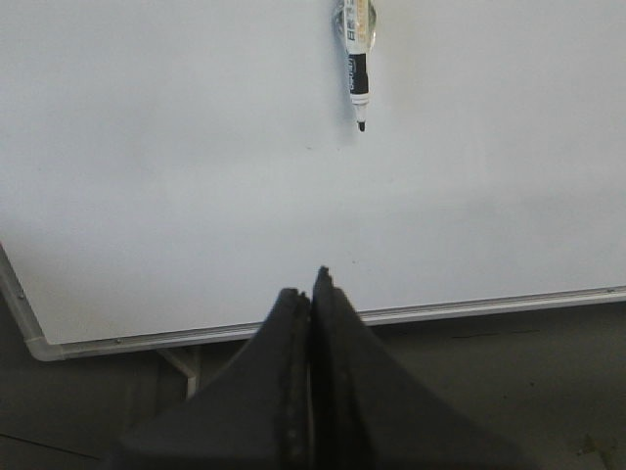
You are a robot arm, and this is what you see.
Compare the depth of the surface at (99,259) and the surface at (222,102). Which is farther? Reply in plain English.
Measured from the camera, the farther of the surface at (99,259) and the surface at (222,102) is the surface at (99,259).

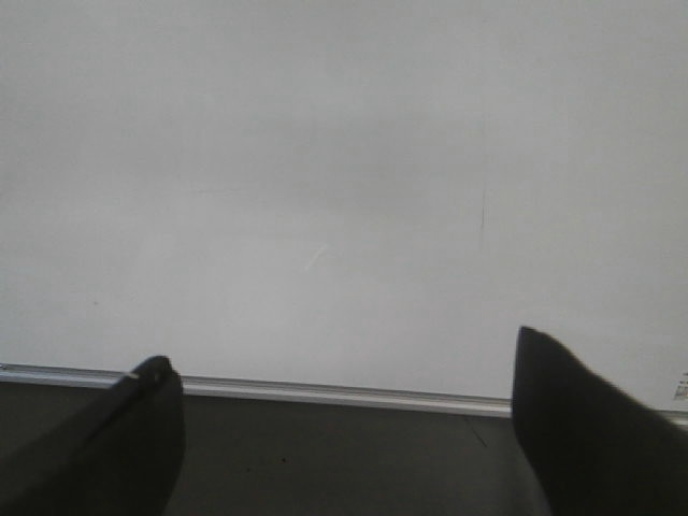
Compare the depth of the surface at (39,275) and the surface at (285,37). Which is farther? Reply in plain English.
Measured from the camera, the farther of the surface at (39,275) and the surface at (285,37) is the surface at (39,275).

